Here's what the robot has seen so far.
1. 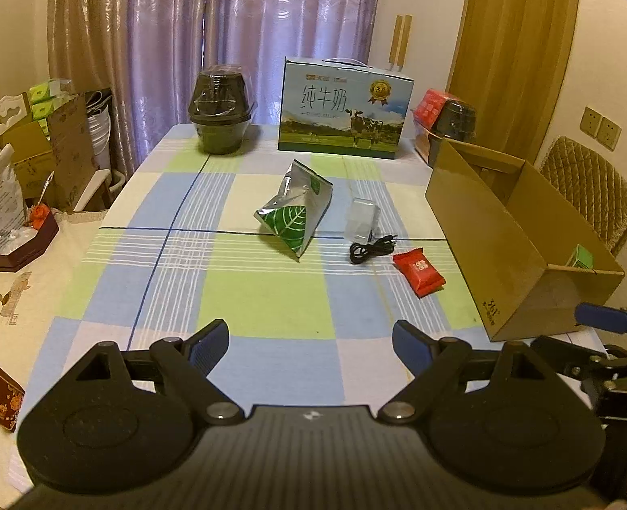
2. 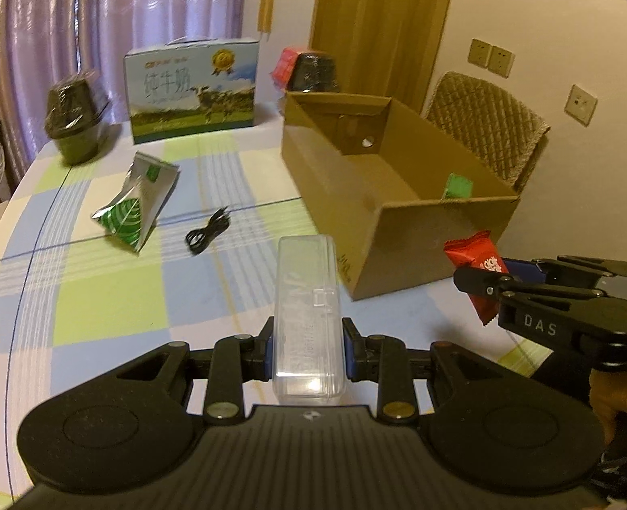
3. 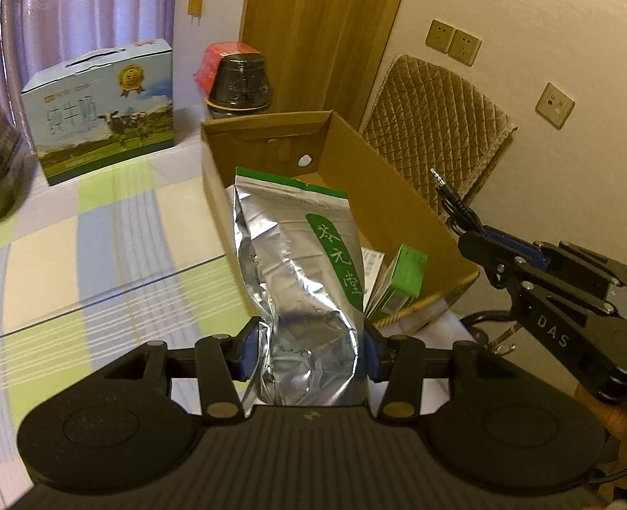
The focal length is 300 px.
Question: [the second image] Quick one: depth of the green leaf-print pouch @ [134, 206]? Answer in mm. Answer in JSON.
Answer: {"result_mm": 343}

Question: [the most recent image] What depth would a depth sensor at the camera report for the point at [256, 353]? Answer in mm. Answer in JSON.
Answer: {"result_mm": 116}

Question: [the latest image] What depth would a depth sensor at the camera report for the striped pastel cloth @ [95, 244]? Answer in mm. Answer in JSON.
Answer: {"result_mm": 352}

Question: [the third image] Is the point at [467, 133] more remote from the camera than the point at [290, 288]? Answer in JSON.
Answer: {"result": true}

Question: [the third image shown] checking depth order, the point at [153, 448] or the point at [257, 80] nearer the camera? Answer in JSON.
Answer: {"result": "point at [153, 448]"}

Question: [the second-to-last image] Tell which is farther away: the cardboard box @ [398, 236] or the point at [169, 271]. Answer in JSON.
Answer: {"result": "point at [169, 271]"}

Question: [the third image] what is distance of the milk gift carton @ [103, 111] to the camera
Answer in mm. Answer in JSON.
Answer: {"result_mm": 369}

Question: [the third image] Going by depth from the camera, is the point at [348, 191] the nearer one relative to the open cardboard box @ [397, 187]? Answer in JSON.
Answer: {"result": false}

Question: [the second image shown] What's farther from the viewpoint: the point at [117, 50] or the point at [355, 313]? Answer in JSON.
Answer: {"result": "point at [117, 50]"}

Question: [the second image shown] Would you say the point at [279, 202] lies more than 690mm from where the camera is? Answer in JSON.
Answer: {"result": false}

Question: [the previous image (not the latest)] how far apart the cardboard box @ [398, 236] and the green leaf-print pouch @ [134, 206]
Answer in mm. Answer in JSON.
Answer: {"result_mm": 326}

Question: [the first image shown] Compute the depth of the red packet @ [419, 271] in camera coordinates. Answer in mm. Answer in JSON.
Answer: {"result_mm": 374}

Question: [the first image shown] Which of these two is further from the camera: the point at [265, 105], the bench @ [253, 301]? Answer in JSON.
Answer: {"result": "point at [265, 105]"}

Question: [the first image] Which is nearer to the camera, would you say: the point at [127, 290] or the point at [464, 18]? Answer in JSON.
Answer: {"result": "point at [127, 290]"}

